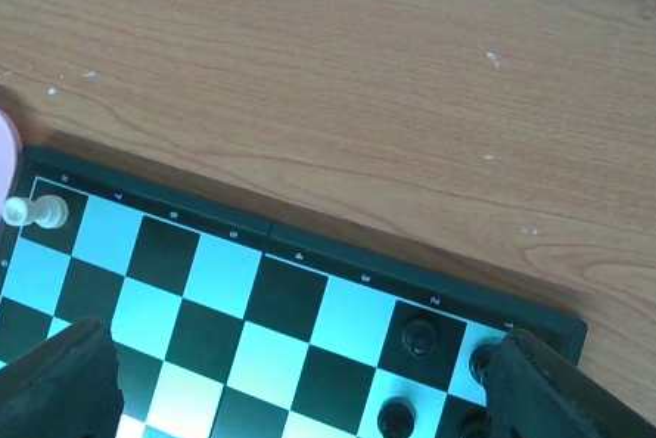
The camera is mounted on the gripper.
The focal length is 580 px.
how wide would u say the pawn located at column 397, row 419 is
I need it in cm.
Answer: About 1.7 cm.
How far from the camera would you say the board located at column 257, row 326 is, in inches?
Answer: The depth is 10.5 in.
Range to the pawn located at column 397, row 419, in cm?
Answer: The camera is 24.7 cm from the pawn located at column 397, row 419.
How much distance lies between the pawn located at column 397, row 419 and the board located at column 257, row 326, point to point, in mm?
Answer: About 73 mm, straight-line.
